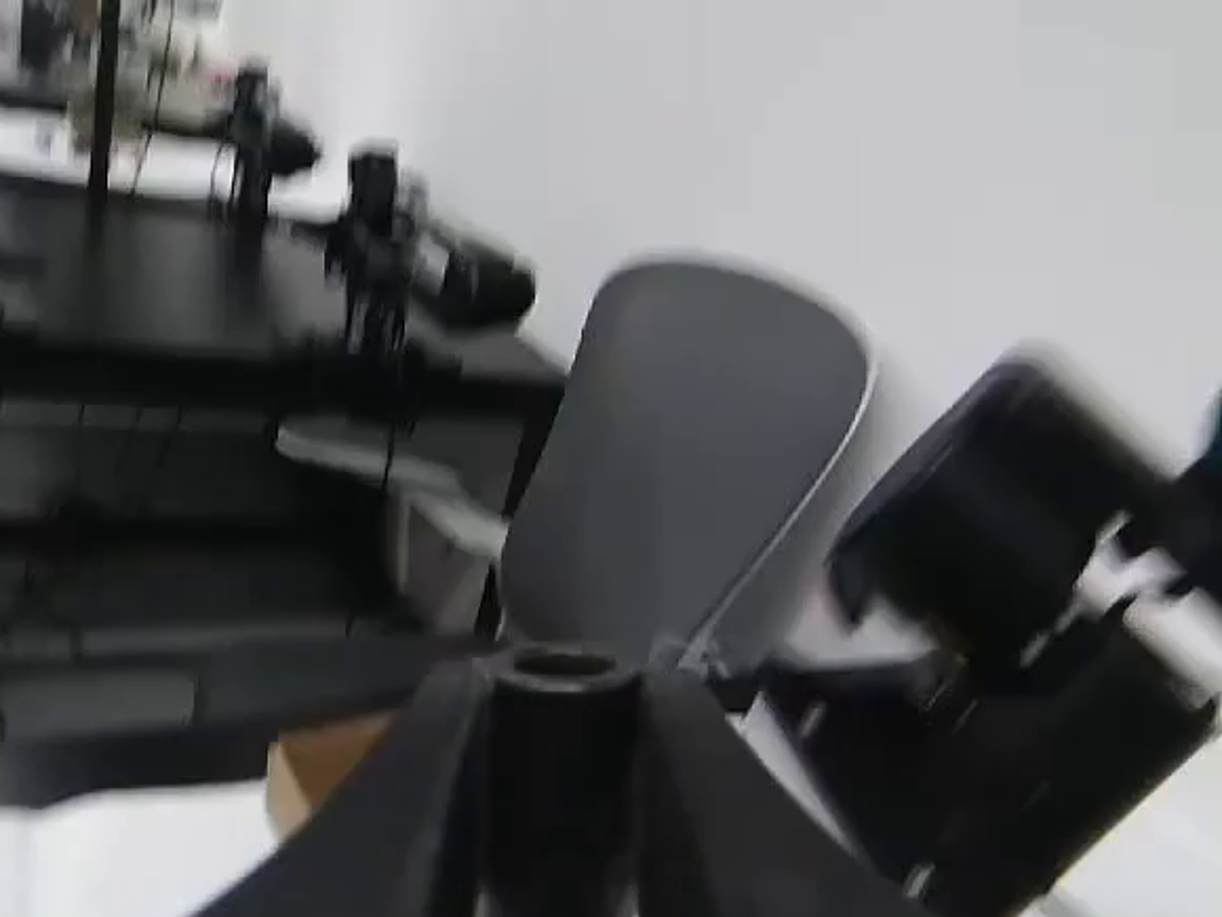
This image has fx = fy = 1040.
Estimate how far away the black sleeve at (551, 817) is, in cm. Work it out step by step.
True size ≈ 1.5 cm
Endpoints: (489, 815), (632, 821)
Size in the image = √((632 - 489)² + (821 - 815)²) = 143 px
Distance from the camera = focal length · true size / size in the image = 1040 · 1.5 / 143 = 10.9 cm
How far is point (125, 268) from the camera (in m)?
1.594
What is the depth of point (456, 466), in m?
1.458
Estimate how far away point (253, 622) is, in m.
2.129
